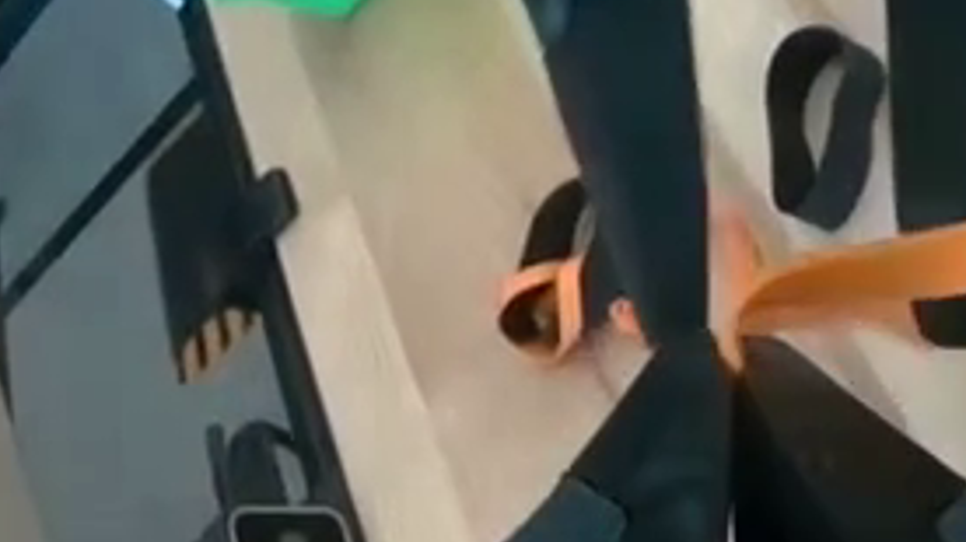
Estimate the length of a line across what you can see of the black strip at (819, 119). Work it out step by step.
Physical size ≈ 5.2 cm
Endpoints: (804, 218), (834, 28)
Apparent size = √((834 - 804)² + (218 - 28)²) = 192 px
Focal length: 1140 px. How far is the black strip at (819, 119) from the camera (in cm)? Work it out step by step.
Depth = focal length × physical size / apparent size = 1140 × 5.2 / 192 = 30.9 cm
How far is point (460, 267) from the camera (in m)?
0.394
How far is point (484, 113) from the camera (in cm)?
40.7
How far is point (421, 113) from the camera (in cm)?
42.7
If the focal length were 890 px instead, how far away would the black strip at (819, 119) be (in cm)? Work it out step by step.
Depth = focal length × physical size / apparent size = 890 × 5.2 / 192 = 24.1 cm
